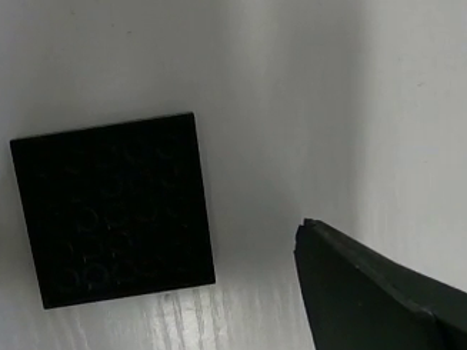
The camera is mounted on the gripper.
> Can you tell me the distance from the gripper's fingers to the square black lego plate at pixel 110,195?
0.5 inches.
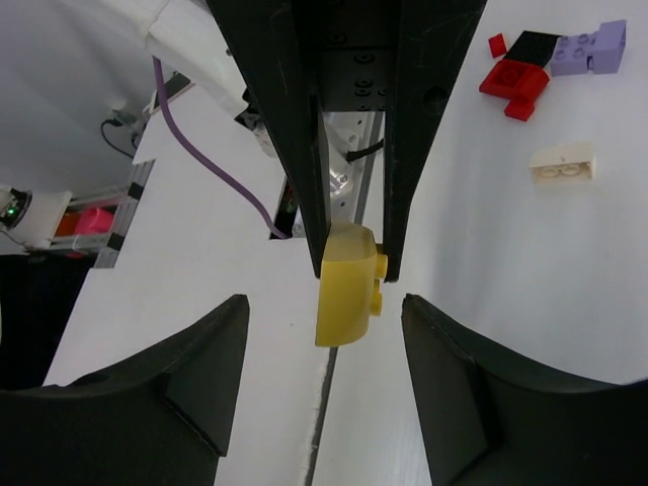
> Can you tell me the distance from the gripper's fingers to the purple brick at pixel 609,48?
14.9 inches.
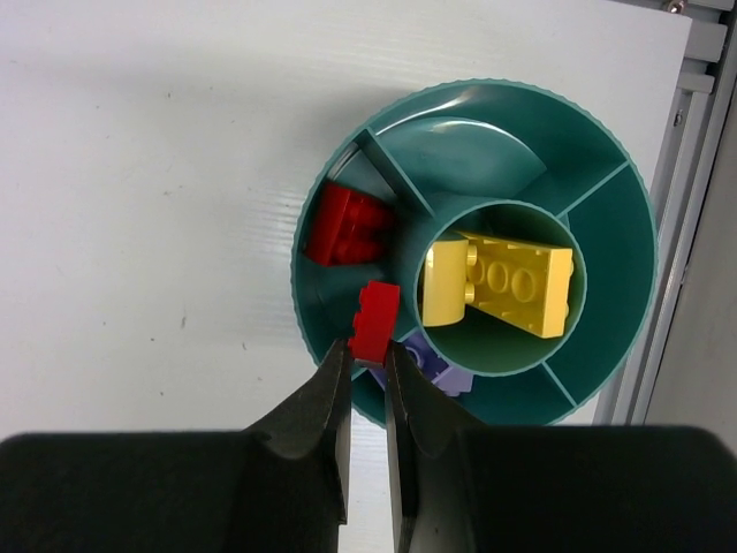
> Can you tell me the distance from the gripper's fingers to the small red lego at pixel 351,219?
2.3 inches.
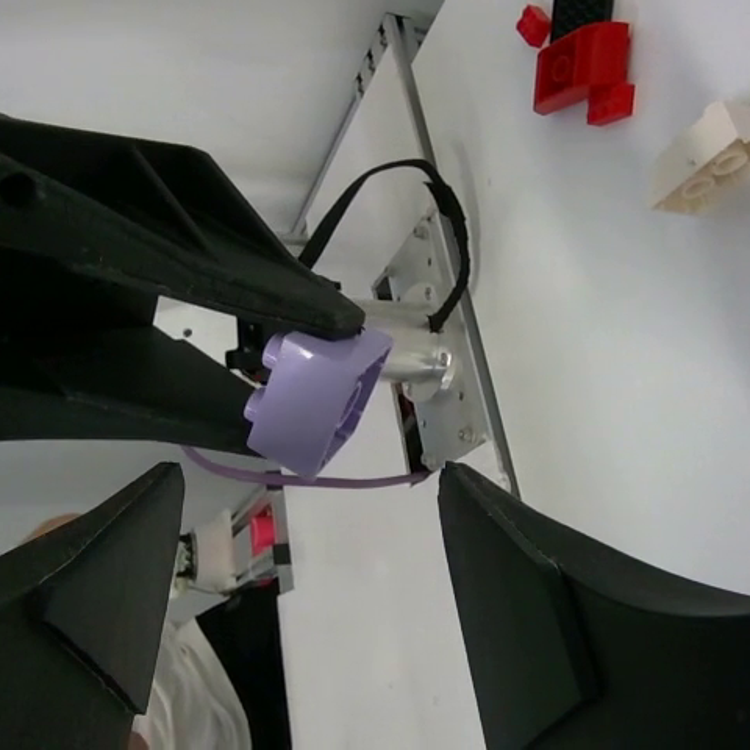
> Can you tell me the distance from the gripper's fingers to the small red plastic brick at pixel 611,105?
11.5 inches.
